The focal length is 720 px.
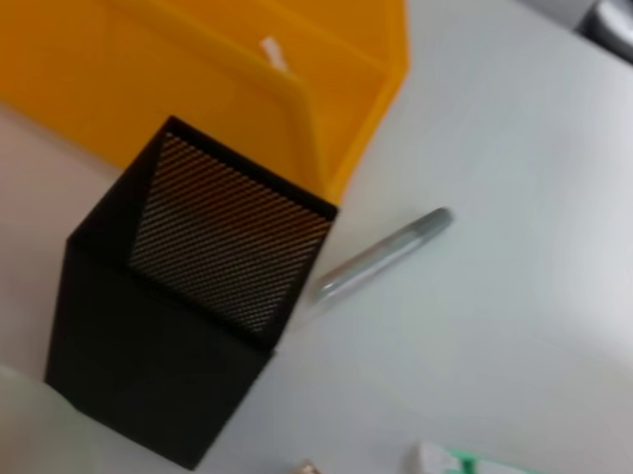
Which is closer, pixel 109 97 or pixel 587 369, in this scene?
pixel 109 97

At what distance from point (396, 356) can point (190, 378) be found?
148 mm

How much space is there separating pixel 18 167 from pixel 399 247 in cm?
20.2

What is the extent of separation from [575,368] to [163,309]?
0.265 metres

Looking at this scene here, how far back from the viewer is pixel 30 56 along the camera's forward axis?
0.338m

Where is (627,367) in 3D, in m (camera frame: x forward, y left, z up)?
(0.418, -0.174, -0.073)

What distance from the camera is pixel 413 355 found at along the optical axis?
37.2cm

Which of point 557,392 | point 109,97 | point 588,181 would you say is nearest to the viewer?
point 109,97

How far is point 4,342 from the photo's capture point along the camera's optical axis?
0.995ft

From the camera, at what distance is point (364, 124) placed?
37.4 centimetres

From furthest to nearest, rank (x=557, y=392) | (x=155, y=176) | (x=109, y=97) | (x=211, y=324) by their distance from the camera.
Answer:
(x=557, y=392), (x=109, y=97), (x=155, y=176), (x=211, y=324)

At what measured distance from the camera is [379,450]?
0.334 metres

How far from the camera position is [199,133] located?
265mm

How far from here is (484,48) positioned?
22.36 inches

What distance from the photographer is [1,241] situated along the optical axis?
1.083 ft

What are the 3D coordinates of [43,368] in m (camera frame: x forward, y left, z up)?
(0.302, 0.115, -0.055)

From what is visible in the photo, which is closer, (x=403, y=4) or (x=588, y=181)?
(x=403, y=4)

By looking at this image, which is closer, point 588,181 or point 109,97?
point 109,97

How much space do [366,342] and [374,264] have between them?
4.4 centimetres

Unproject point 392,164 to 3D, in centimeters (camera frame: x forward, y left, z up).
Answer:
(45.3, -4.7, 4.5)

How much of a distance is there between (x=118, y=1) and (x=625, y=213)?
1.199ft

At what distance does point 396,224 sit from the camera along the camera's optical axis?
1.388 feet

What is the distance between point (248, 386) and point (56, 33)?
0.186m
